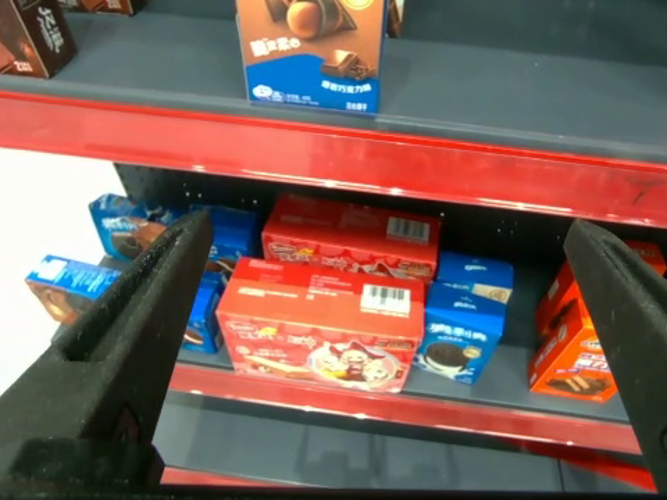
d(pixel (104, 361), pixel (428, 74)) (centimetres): 33
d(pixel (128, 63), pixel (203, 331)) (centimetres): 36
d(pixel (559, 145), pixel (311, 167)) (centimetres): 16
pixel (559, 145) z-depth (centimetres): 29
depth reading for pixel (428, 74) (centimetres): 35
